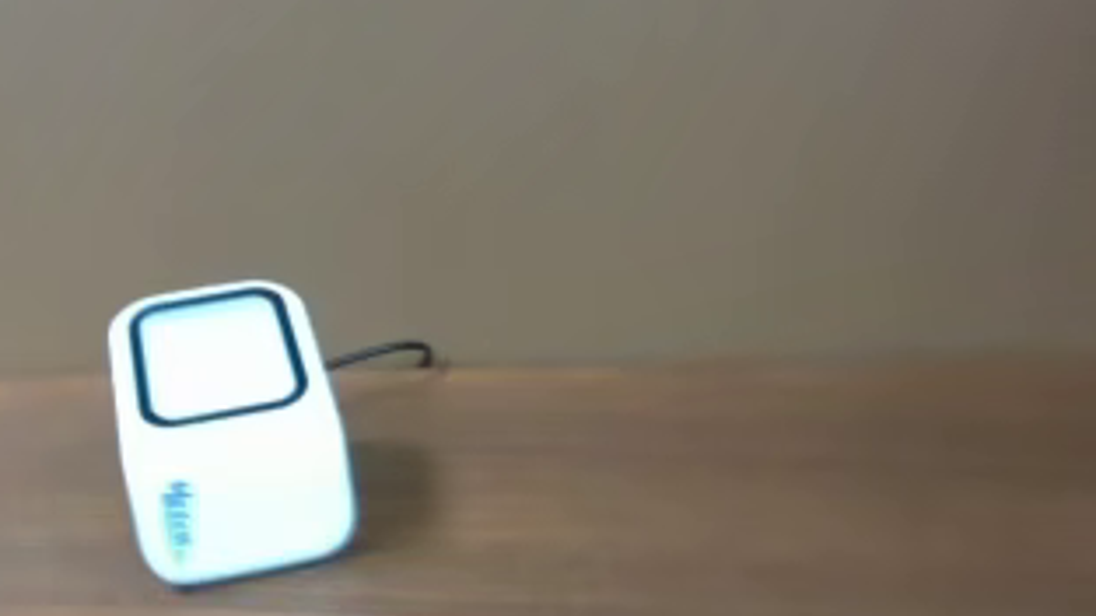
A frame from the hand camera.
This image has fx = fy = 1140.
Measure the width of the white scanner @ column 229, row 414 from the image. In centimeters, please. No need to be exact. Leave out the unit.
9
